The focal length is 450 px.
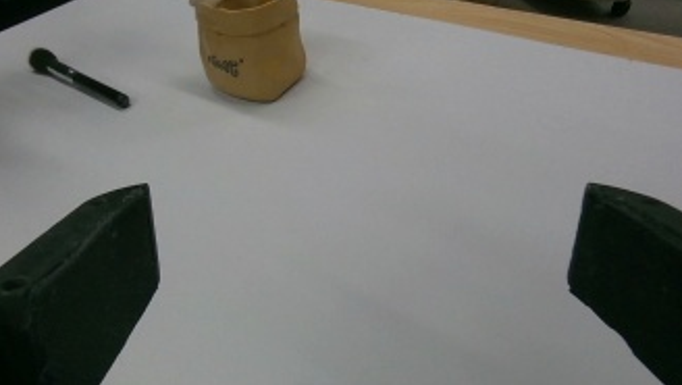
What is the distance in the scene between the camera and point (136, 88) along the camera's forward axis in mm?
383

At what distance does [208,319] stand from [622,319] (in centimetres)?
18.5

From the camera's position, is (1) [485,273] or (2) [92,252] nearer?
(2) [92,252]

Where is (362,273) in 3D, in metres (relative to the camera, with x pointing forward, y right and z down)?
(0.236, 0.011, 0.041)

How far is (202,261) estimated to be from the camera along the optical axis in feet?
0.813

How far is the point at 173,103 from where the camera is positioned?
36.3 cm

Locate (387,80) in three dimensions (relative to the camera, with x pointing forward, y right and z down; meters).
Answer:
(0.362, 0.037, -0.091)

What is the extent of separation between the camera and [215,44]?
1.066 feet

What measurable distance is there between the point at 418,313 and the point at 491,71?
225mm

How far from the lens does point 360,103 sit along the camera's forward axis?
1.127 ft

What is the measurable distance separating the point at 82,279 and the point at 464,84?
0.331m

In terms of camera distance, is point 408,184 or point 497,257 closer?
point 497,257

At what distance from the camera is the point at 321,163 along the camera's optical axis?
0.298m

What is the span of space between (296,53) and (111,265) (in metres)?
0.300

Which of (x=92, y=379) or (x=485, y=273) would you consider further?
(x=485, y=273)

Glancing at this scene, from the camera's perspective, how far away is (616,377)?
192mm

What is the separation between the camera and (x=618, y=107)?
31.6 cm
